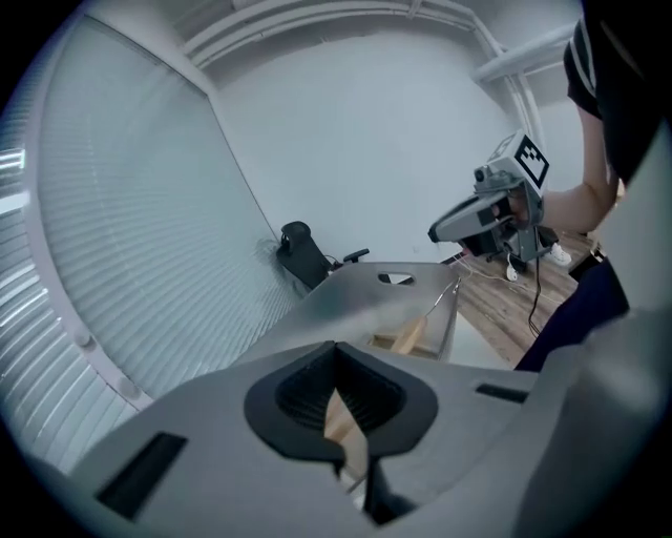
Estimate the camera's range to the surface at column 294, row 185.
A. 1175 millimetres
B. 659 millimetres
C. 2096 millimetres
A. 1175 millimetres
I want to know how far the surface at column 320, row 145 is from the camera.
A. 1091 millimetres
B. 683 millimetres
A. 1091 millimetres
So how far away from us is the surface at column 395, row 145 in this picture?
A. 284 millimetres
B. 1139 millimetres
C. 569 millimetres
D. 142 millimetres
B. 1139 millimetres
What's the depth of the surface at column 270, row 138 in this frame?
A. 1008 millimetres
B. 215 millimetres
C. 466 millimetres
D. 100 millimetres
A. 1008 millimetres
